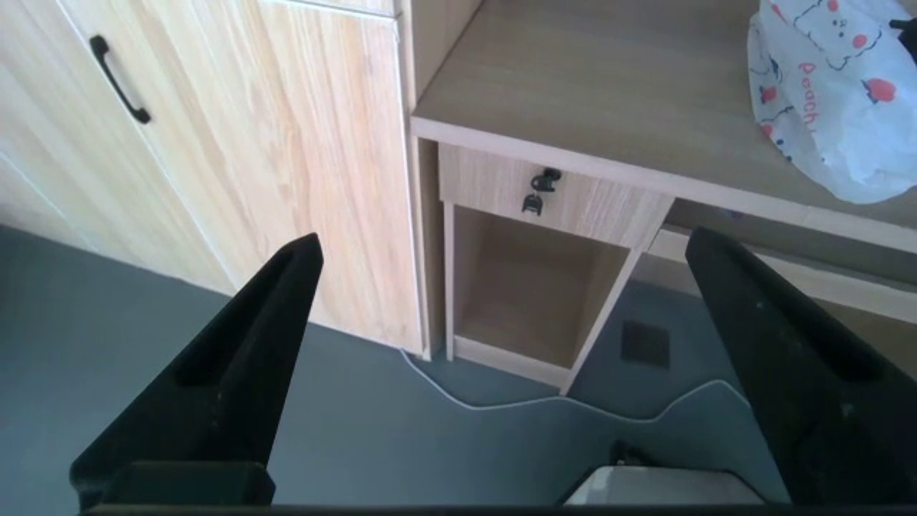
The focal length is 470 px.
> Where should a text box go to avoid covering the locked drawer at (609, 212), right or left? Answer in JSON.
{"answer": "left"}
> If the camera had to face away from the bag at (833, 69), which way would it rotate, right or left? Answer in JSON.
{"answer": "left"}
